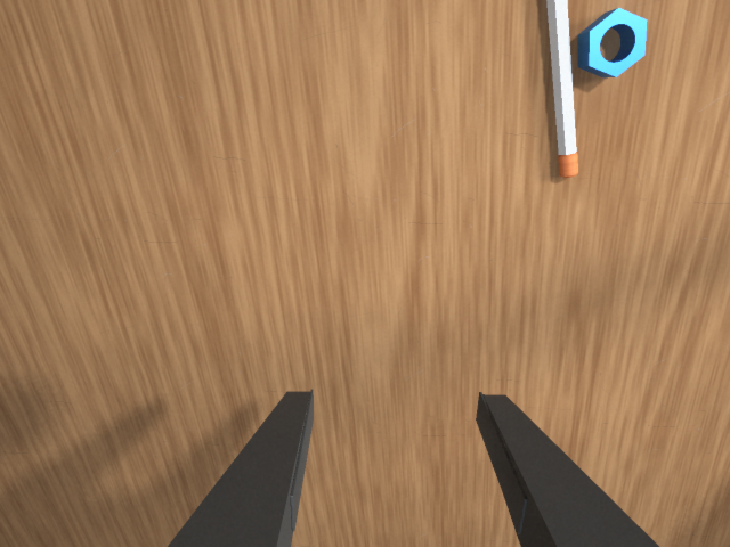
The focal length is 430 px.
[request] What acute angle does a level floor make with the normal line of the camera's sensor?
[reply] 67°
